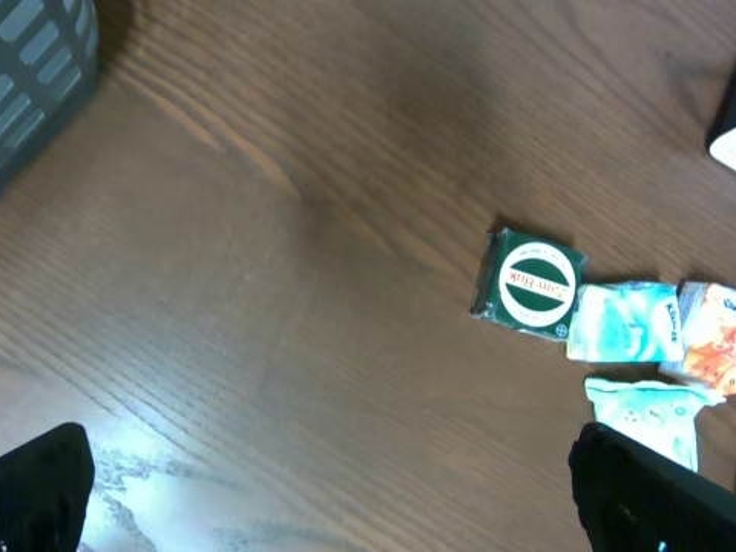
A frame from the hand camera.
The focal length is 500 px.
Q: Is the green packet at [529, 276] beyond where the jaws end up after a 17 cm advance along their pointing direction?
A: Yep.
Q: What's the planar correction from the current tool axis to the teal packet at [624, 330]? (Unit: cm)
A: Right 20.0 cm, down 10.6 cm.
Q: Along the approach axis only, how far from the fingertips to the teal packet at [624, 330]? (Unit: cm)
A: Approx. 21.2 cm.
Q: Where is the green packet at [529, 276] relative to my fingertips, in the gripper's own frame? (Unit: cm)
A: Right 13.4 cm, down 7.3 cm, forward 22.6 cm.
